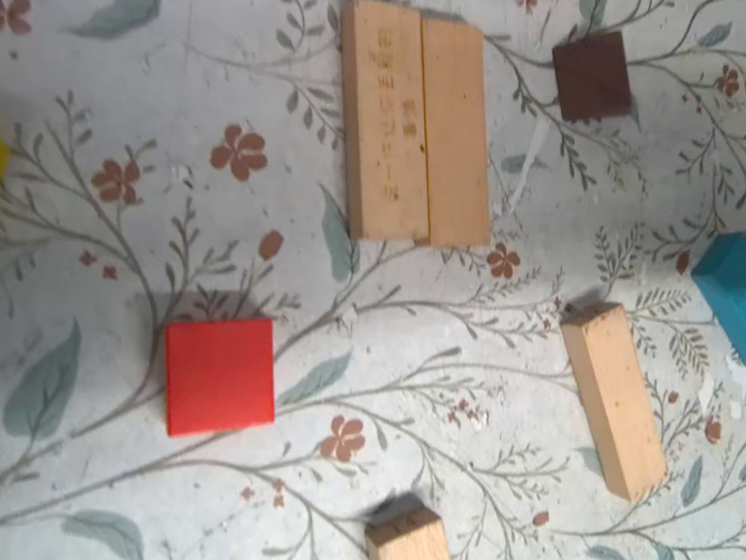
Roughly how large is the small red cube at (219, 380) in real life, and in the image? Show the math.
Physical size: about 3.0 cm
Edges: (218, 323), (221, 430)
Apparent size = sqrt((221 - 218)^2 + (430 - 323)^2) = 107 px
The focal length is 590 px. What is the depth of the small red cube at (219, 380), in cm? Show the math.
Distance = focal length * physical size / apparent size = 590 * 3.0 / 107 = 16.5 cm
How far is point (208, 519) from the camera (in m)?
0.184
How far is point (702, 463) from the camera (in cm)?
28.8
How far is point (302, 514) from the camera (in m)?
0.198
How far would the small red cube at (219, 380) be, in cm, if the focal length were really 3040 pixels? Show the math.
Distance = focal length * physical size / apparent size = 3040 * 3.0 / 107 = 85.2 cm
